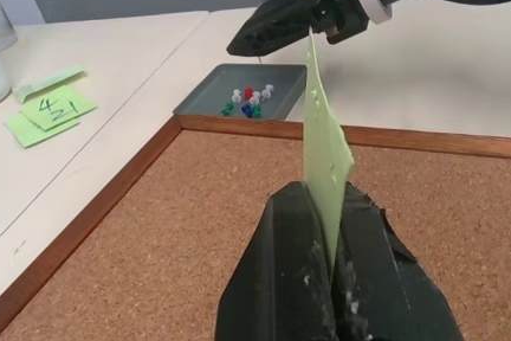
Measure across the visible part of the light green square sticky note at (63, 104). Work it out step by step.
Physical size ≈ 5.4 cm
Endpoints: (28, 119), (82, 96)
Size in the image = √((82 - 28)² + (119 - 96)²) = 59 px
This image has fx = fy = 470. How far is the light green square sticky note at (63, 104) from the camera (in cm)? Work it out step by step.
Depth = focal length · physical size / size in the image = 470 · 5.4 / 59 = 43.0 cm
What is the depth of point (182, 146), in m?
0.330
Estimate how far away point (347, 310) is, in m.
0.060
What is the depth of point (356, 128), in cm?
30.4
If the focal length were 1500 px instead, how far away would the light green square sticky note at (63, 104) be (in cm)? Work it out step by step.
Depth = focal length · physical size / size in the image = 1500 · 5.4 / 59 = 137.3 cm
